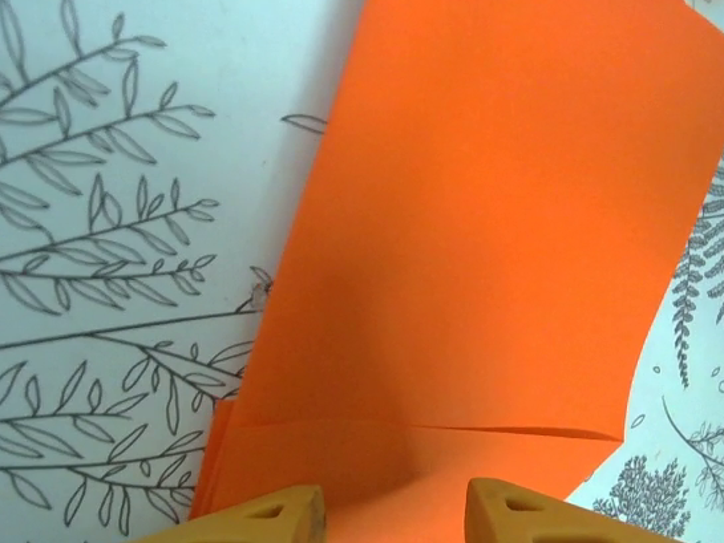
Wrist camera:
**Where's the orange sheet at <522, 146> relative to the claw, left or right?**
Right, I think.

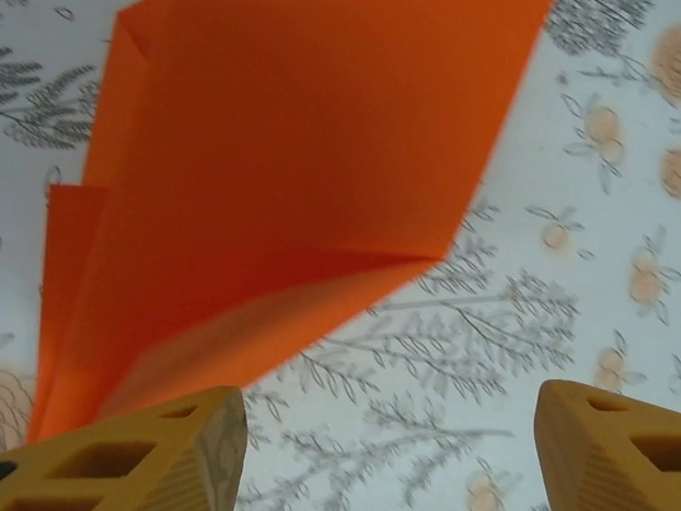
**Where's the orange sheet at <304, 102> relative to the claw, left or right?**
Left, I think.

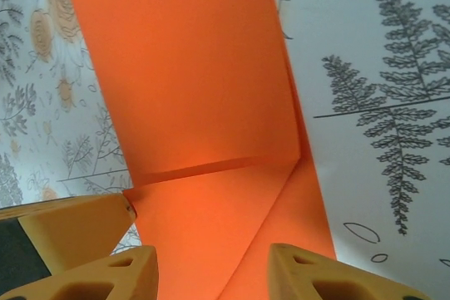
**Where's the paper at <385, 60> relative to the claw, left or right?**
Right, I think.

